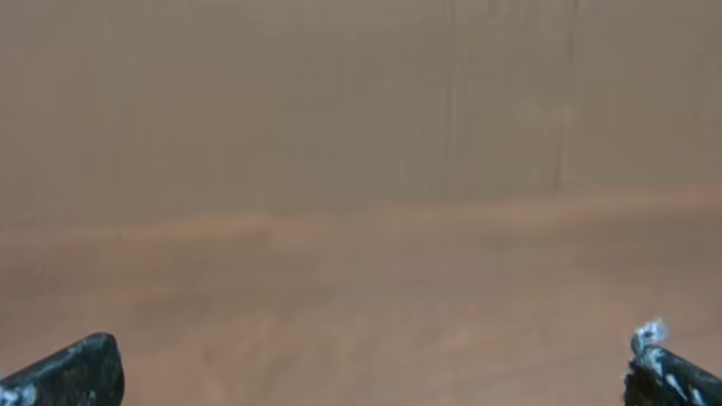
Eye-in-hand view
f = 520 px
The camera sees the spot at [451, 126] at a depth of 623mm.
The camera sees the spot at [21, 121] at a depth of 580mm.
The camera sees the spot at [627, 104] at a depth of 631mm.
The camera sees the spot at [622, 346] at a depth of 393mm.
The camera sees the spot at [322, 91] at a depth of 594mm.
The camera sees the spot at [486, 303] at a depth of 452mm.
